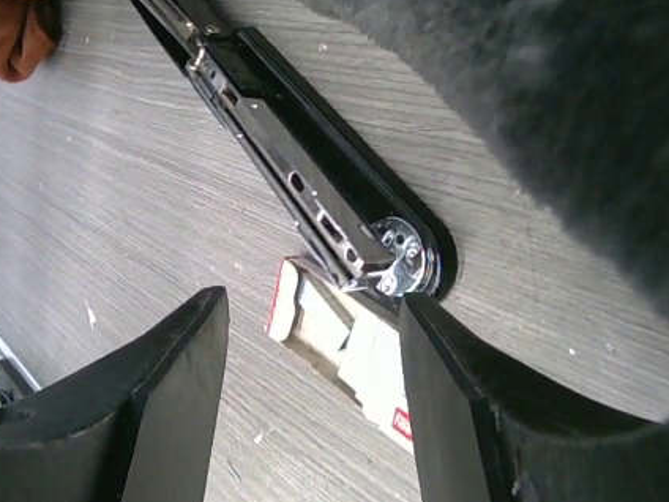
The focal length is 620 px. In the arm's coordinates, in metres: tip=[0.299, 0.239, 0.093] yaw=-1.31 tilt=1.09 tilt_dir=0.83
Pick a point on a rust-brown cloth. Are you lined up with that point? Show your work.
Rust-brown cloth: at (5, 13)
Where the gripper would land if lowered vertically: (488, 277)
Error right in the image: about -0.330 m
Error up in the image: about 0.151 m
Image right, in the arm's axes = (cos(yaw), sin(yaw)) = (cos(-1.31), sin(-1.31)) = (0.258, -0.966)
Image up, in the arm's axes = (-sin(yaw), cos(yaw)) = (0.966, 0.258)
Move = error right * image right + error up * image up = -0.330 * (0.258, -0.966) + 0.151 * (0.966, 0.258) = (0.061, 0.358) m
Goal = tip + move = (0.299, 0.239) + (0.061, 0.358) = (0.360, 0.597) m
Distance to move = sqrt(0.061^2 + 0.358^2) = 0.363 m
Lined up (within 0.02 m)? 0.363 >= 0.02, so no
